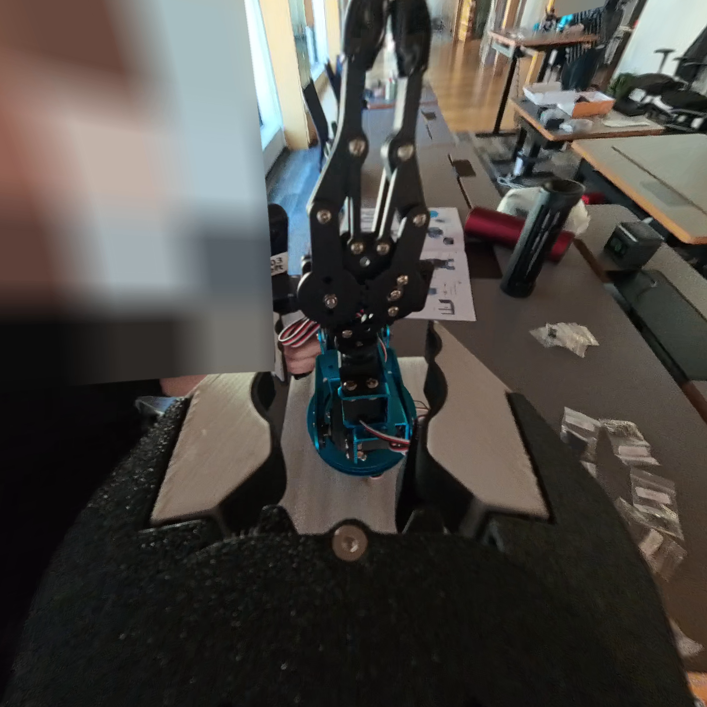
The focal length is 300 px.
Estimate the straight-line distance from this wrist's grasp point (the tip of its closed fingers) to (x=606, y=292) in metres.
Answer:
0.605

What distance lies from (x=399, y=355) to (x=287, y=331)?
0.747 feet

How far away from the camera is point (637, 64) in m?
4.627

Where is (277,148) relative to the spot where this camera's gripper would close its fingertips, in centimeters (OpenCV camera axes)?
(-104.0, -277.6, 388.7)

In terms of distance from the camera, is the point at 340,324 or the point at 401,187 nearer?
the point at 401,187

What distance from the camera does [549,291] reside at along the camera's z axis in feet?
1.794

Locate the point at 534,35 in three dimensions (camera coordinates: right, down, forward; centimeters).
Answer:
(183.0, -321.5, 299.9)

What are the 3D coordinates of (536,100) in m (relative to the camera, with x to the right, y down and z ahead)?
(1.476, -2.037, 2.391)

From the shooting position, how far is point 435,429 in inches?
3.07

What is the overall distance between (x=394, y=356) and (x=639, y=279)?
2.024 feet

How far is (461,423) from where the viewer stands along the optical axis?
8.0 centimetres

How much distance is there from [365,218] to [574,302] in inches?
19.71

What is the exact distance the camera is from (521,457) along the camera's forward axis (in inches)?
2.78

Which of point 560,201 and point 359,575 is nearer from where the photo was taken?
point 359,575

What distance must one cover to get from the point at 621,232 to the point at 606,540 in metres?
0.737

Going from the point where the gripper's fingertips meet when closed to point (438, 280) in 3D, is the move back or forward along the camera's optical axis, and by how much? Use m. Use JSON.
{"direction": "forward", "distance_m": 0.430}

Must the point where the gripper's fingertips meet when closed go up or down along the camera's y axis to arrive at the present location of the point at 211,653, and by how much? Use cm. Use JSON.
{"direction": "down", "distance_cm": 5.6}

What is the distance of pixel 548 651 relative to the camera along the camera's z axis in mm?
40

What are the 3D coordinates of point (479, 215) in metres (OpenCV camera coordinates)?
(0.269, -0.294, 0.632)

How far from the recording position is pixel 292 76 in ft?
12.419

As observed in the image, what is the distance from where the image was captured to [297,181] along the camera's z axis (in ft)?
11.983

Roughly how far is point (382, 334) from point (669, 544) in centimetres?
36.2

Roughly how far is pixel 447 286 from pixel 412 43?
51.3cm

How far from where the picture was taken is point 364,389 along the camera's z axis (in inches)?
5.61

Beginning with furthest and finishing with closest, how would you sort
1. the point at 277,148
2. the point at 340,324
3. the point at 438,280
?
the point at 277,148
the point at 438,280
the point at 340,324

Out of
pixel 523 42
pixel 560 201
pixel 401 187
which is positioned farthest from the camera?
pixel 523 42

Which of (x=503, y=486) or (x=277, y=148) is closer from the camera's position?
(x=503, y=486)
